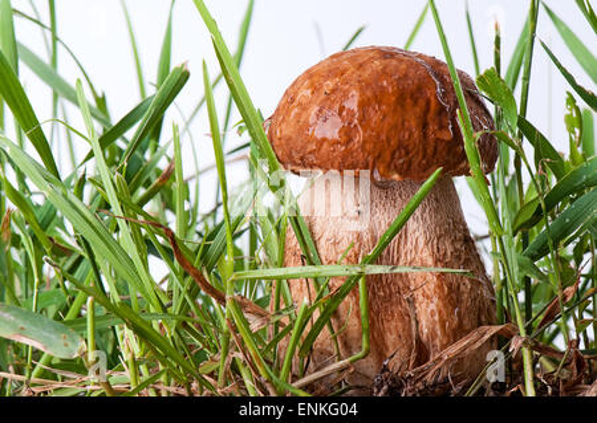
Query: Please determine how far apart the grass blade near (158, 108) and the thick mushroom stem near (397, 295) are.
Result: 103 mm
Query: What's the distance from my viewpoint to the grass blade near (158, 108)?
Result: 361 mm
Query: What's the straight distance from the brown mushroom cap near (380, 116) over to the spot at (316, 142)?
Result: 22 mm
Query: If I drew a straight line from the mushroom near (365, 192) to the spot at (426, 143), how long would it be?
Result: 36 mm
